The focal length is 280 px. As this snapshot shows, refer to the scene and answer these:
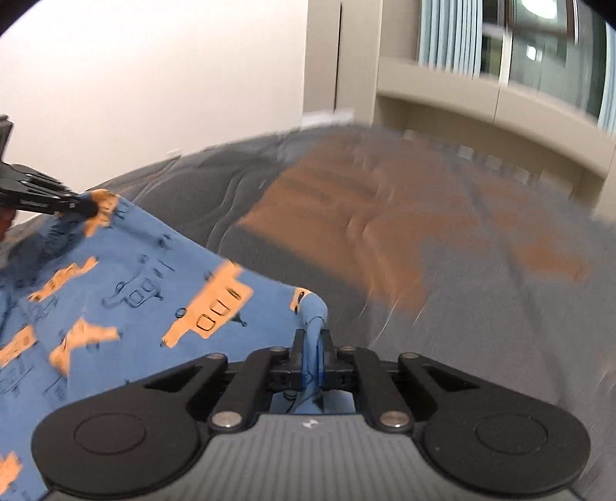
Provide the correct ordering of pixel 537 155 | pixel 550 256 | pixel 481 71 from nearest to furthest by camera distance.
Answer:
pixel 550 256 → pixel 537 155 → pixel 481 71

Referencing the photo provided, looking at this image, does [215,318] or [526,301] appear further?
[526,301]

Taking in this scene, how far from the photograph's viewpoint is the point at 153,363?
0.150 metres

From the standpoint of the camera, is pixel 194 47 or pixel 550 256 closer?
pixel 550 256

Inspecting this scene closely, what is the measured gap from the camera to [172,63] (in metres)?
1.038

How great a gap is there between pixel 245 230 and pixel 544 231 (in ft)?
1.720

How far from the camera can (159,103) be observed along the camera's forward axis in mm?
1121

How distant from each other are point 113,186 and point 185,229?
0.964ft

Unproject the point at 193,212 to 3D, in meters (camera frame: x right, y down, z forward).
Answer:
(-0.162, -0.074, 0.365)

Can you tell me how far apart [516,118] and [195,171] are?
1.405m

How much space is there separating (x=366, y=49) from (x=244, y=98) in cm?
77.7

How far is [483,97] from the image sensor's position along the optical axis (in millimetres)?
1034

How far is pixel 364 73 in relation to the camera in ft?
4.496

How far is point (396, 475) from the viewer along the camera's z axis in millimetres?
42

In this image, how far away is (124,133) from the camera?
1.069 metres

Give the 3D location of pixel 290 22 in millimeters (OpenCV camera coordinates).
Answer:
(-134, -1550, 1318)

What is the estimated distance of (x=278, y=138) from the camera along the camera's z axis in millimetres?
715

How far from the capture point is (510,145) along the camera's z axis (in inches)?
51.40

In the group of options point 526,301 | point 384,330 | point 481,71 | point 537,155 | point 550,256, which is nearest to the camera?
point 384,330

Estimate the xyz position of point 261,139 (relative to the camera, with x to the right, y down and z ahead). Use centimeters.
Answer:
(-13.3, -34.1, 70.6)

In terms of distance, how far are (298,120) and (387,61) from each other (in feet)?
2.528

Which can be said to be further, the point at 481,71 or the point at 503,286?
the point at 481,71

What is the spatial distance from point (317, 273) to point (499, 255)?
0.252 meters
